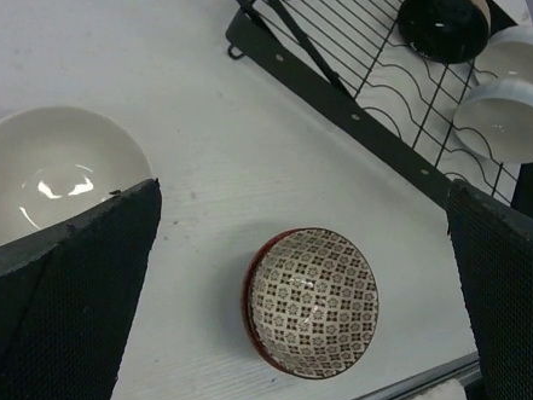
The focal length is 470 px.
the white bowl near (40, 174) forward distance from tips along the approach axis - 13.9 cm
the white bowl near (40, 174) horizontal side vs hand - Left
